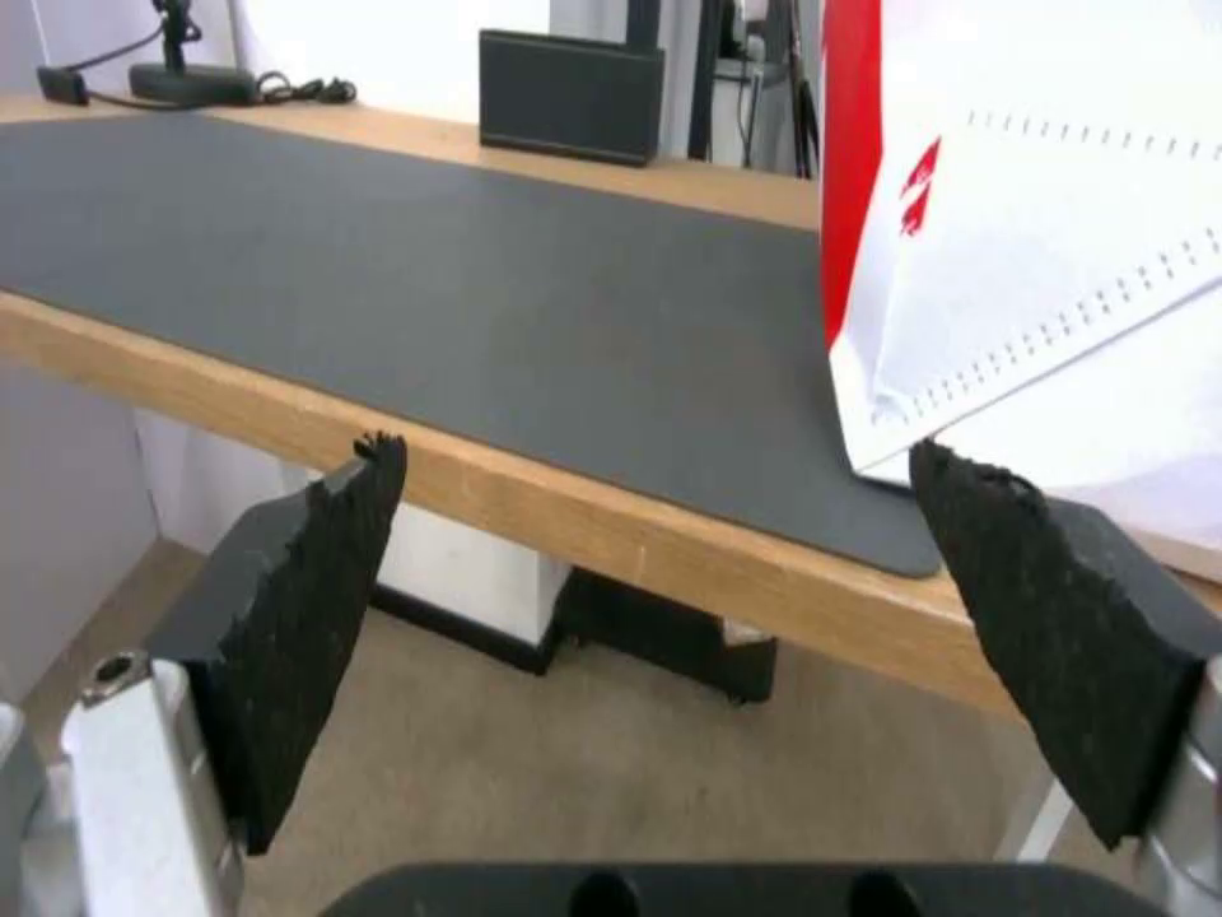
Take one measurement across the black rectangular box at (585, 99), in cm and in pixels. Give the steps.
Actual size ≈ 21.3 cm
Edge pixels: (480, 87), (660, 108)
Size in pixels = √((660 − 480)² + (108 − 87)²) = 181 px
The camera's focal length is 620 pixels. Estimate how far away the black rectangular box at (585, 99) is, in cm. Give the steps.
Depth = focal length × actual size / size in pixels = 620 × 21.3 / 181 = 73.0 cm
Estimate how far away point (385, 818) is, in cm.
108.1
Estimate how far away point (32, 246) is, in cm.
37.9
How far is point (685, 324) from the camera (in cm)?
36.8
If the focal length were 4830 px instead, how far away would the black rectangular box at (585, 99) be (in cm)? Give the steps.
Depth = focal length × actual size / size in pixels = 4830 × 21.3 / 181 = 568.4 cm
